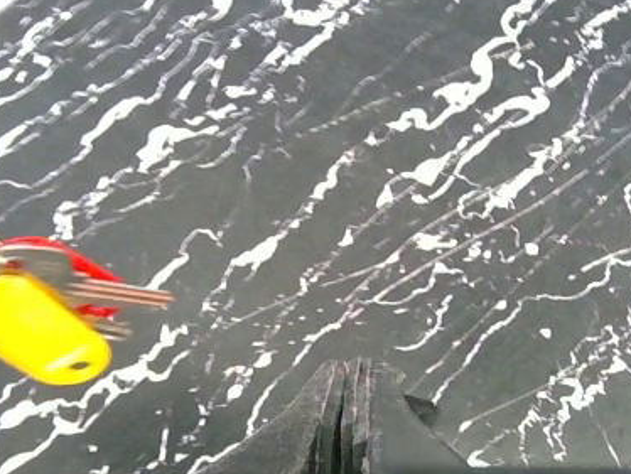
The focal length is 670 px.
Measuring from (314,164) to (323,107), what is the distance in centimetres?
4.6

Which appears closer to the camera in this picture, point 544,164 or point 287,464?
point 287,464

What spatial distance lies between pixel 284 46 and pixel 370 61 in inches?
2.71

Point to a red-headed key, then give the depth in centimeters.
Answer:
(68, 263), 18.2 centimeters

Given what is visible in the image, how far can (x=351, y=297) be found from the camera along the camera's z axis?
1.172ft

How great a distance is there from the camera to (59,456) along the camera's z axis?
1.176 ft

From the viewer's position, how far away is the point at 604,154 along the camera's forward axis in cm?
35.8

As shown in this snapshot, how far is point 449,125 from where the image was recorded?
0.401 m

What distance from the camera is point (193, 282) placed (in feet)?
1.295

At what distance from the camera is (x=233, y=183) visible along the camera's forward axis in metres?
0.428

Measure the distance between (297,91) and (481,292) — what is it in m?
0.197

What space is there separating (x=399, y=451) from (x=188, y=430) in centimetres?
27.8

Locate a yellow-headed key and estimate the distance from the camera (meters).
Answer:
(22, 329), 0.176 meters

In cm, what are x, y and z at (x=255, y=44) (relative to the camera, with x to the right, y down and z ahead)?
(-4.1, -13.6, 49.4)

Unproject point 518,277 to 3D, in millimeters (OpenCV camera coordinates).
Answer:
(105, 21, 334)

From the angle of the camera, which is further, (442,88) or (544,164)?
(442,88)

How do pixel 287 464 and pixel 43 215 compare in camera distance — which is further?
pixel 43 215

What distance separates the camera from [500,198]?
36.3cm

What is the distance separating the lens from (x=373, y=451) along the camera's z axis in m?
0.087
